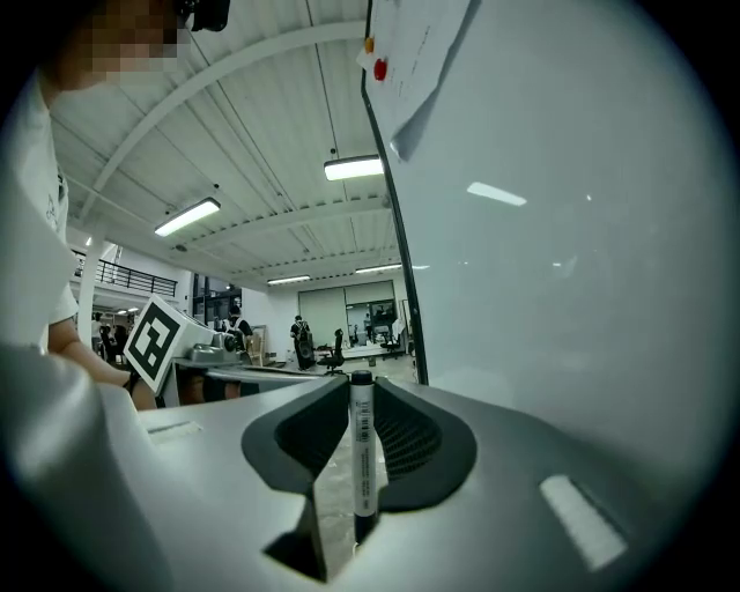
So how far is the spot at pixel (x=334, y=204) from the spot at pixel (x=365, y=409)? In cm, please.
I get 263.5 centimetres.

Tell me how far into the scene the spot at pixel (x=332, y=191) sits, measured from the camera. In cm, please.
Roughly 208.2 centimetres.

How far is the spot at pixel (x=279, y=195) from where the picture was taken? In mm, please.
It's 1973 millimetres away.

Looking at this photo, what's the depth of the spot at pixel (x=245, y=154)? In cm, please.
I'd say 125.1 centimetres.

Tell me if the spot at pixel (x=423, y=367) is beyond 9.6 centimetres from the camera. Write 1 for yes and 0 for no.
1

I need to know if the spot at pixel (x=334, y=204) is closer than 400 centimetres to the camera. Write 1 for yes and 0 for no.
1

